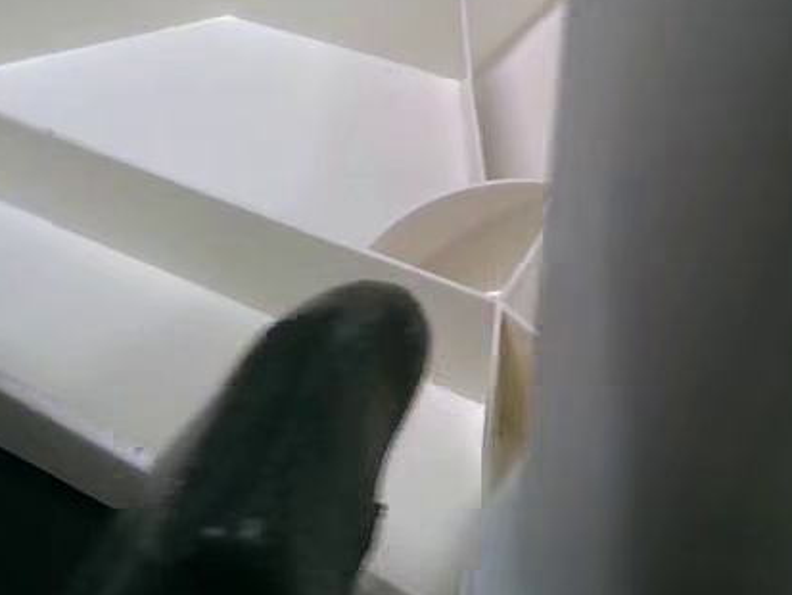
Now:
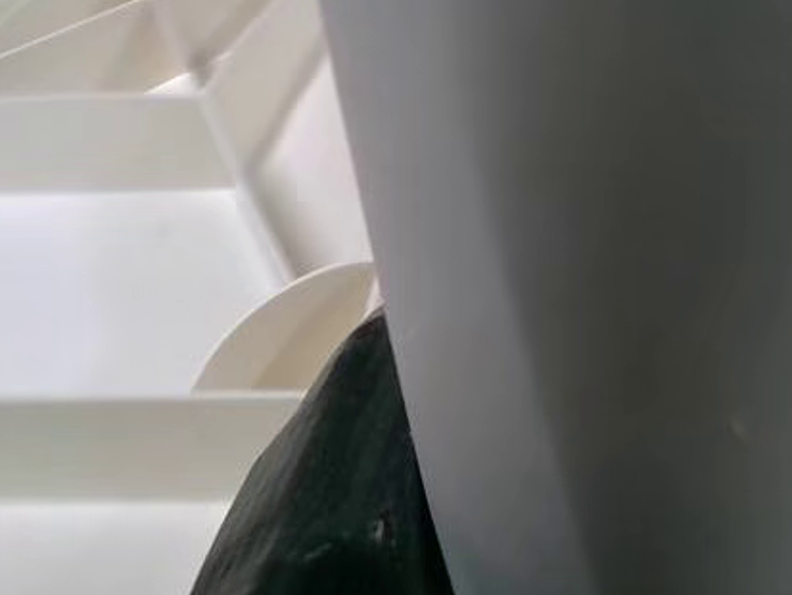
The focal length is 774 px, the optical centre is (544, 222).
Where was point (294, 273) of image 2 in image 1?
[487, 175]
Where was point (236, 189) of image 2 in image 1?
[465, 83]
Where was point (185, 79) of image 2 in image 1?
out of view
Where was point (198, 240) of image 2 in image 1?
[416, 118]
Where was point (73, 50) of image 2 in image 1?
out of view
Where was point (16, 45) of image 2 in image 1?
out of view
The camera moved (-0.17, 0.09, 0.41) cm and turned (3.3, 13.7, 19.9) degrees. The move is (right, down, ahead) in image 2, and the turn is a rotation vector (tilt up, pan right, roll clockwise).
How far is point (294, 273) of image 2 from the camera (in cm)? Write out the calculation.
Same point in image 1: (487, 175)
Lens distortion: small
With the camera's turn undone = (487, 175) rotated by (-3.3, -13.7, -19.9) degrees = (292, 274)
Parallax in x = 292 − 294 = -2 px, too small to triangulate
Estimated depth ≈ 18.7 cm
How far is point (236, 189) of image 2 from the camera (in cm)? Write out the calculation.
Same point in image 1: (465, 83)
Lens distortion: small
With the camera's turn undone = (465, 83) rotated by (-3.3, -13.7, -19.9) degrees = (236, 191)
Parallax in y = 191 − 189 = 2 px, too small to triangulate
Estimated depth ≈ 21.8 cm
